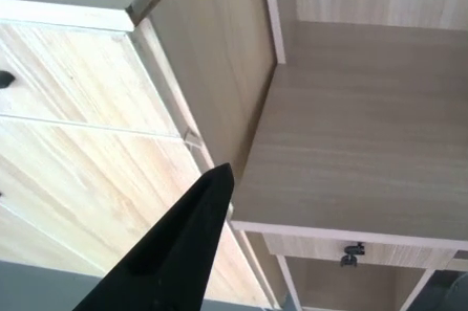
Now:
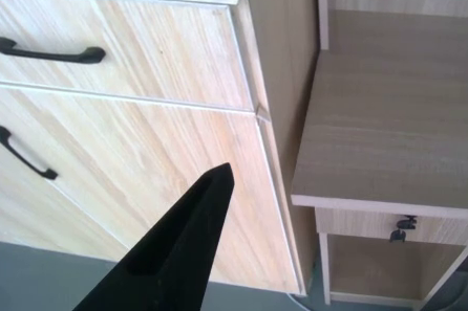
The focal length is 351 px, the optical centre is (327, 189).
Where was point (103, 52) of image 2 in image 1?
[11, 77]
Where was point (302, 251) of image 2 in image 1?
[268, 268]
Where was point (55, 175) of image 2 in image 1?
out of view
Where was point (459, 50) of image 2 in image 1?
[422, 64]
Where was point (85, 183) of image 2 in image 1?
[32, 203]
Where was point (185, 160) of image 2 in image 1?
[125, 183]
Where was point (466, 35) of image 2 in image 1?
[431, 47]
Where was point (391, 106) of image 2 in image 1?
[346, 124]
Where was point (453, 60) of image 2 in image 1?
[415, 74]
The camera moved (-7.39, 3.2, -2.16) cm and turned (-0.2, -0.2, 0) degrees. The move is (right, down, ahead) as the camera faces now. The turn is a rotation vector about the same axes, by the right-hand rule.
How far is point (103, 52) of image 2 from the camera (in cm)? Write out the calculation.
Match in image 1: (11, 77)
Lens distortion: small
With the camera's turn undone = (11, 77) rotated by (0.2, 0.2, 0) degrees = (13, 76)
Disparity in x = 13 - 103 = -90 px
Pixels from centre = 13 - 327 = -314 px
Depth = (focal length * move right - pixels from centre * move ahead) / disparity = (351 * (-7.39) - (-314) * (-2.16)) / (-90) = (-2593.89 - 678.24) / (-90) = -3272.13 / (-90) = 36.4 cm
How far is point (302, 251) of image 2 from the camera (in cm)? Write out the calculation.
Match in image 1: (268, 268)
Lens distortion: small
With the camera's turn undone = (268, 268) rotated by (0.2, 0.2, 0) degrees = (269, 267)
Disparity in x = 269 - 302 = -33 px
Pixels from centre = 269 - 327 = -58 px
Depth = (focal length * move right - pixels from centre * move ahead) / disparity = (351 * (-7.39) - (-58) * (-2.16)) / (-33) = (-2593.89 - 125.28) / (-33) = -2719.17 / (-33) = 82.4 cm
